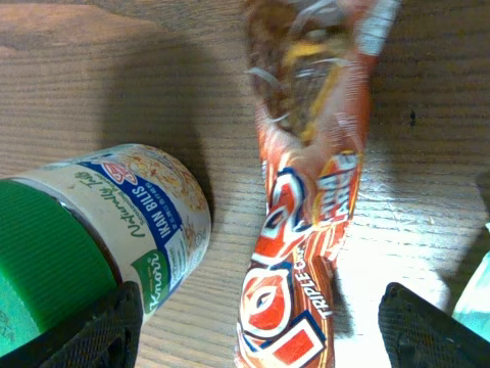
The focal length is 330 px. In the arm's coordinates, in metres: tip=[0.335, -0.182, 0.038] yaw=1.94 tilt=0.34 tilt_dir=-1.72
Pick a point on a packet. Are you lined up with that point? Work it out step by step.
Packet: at (314, 39)
Where the gripper would land: (259, 292)
Offset right in the picture ~ 0.011 m
Offset up in the picture ~ 0.072 m
Picture right, in the arm's axes = (cos(yaw), sin(yaw)) = (cos(1.94), sin(1.94)) = (-0.361, 0.933)
Picture up, in the arm's axes = (-sin(yaw), cos(yaw)) = (-0.933, -0.361)
Move = offset right * picture right + offset up * picture up = 0.011 * (-0.361, 0.933) + 0.072 * (-0.933, -0.361) = (-0.071, -0.016) m
Goal = tip + move = (0.335, -0.182) + (-0.071, -0.016) = (0.264, -0.198) m
Distance to move = sqrt((-0.071)**2 + (-0.016)**2) = 0.073 m
Lined up (within 0.02 m)? 0.073 >= 0.02, so no
